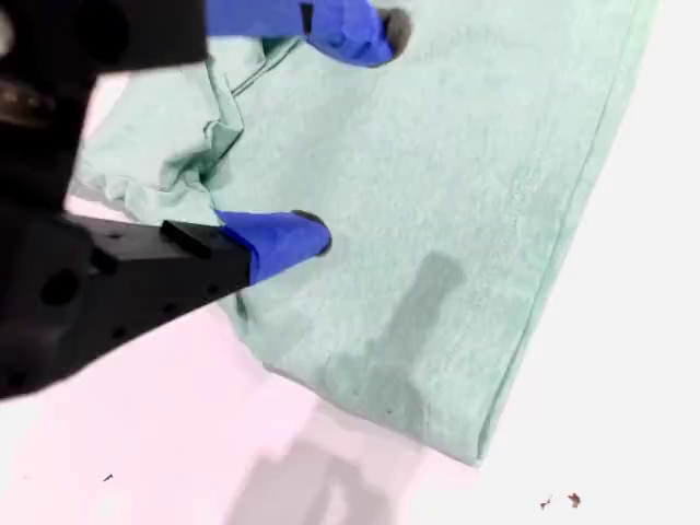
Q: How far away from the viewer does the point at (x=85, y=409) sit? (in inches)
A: 8.8 inches
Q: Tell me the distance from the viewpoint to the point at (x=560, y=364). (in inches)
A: 5.0 inches
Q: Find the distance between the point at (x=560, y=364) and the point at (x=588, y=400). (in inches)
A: 0.4 inches
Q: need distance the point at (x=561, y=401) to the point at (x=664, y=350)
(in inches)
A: 1.1 inches
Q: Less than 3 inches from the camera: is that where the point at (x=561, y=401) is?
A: nope
